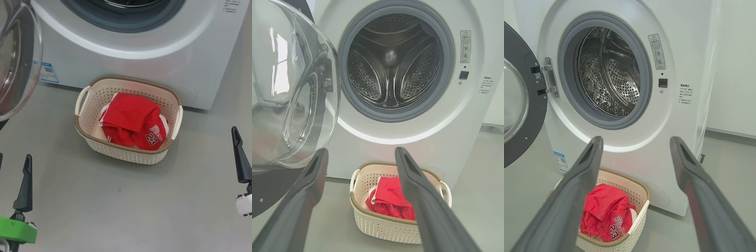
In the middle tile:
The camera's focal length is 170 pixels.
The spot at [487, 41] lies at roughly 17.2 in from the camera.
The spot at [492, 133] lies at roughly 47.8 in from the camera.
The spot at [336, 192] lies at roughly 22.8 in from the camera.
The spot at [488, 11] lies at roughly 16.4 in from the camera.
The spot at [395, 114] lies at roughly 21.3 in from the camera.
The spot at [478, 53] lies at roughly 17.8 in from the camera.
